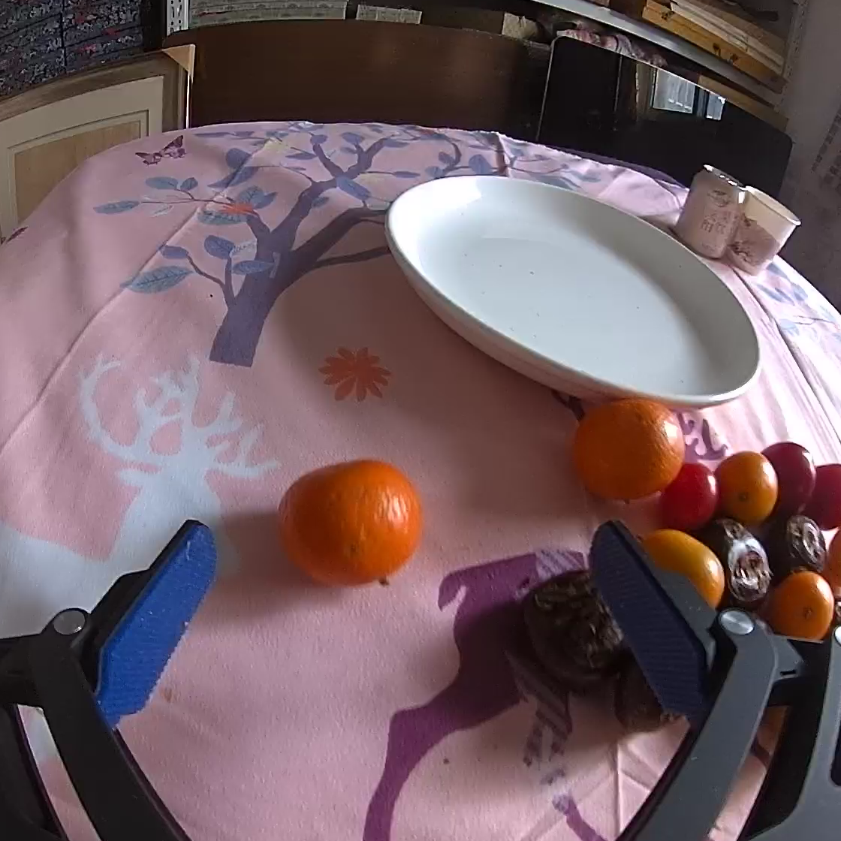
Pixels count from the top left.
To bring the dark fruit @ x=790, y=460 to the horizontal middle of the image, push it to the left.
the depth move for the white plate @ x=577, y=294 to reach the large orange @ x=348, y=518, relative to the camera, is closer
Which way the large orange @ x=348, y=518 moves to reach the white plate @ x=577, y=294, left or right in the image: right.
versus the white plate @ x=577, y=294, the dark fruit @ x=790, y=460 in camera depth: closer
